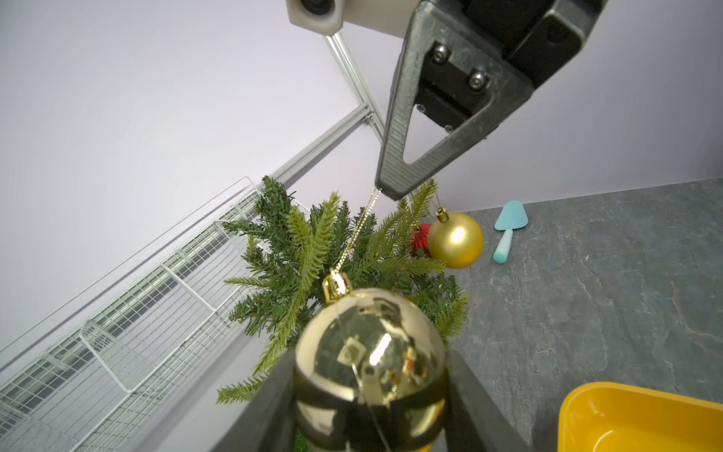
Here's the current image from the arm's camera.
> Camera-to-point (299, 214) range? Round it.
11 inches
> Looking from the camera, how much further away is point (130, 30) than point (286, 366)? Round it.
15 inches
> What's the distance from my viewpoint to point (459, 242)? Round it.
10 inches
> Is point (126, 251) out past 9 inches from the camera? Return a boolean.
true
